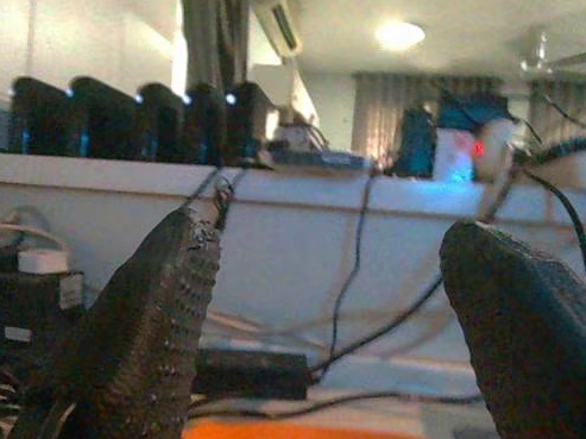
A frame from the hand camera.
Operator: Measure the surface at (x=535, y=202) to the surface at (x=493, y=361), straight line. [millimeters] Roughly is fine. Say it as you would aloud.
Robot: four hundred seventy-five millimetres
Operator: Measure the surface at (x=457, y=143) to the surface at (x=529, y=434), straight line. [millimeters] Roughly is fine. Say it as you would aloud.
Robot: five hundred forty-six millimetres
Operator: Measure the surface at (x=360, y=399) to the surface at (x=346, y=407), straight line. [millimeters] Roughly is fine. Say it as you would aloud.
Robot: twenty-six millimetres
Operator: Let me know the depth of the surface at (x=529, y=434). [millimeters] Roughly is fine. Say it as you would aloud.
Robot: seventy-one millimetres
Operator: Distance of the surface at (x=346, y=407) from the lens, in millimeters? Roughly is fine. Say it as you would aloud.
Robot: five hundred six millimetres
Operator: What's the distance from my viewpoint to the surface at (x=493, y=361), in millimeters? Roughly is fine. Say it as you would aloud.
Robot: eighty-one millimetres
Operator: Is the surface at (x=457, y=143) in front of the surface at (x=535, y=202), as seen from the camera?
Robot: no
